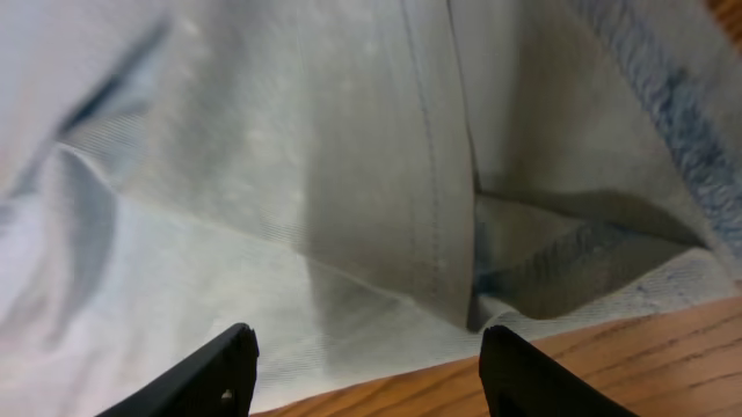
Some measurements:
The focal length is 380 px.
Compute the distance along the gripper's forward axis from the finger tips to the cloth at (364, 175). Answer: 2.5 cm
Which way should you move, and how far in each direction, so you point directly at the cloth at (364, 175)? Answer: left 0.1 cm and up 3.6 cm
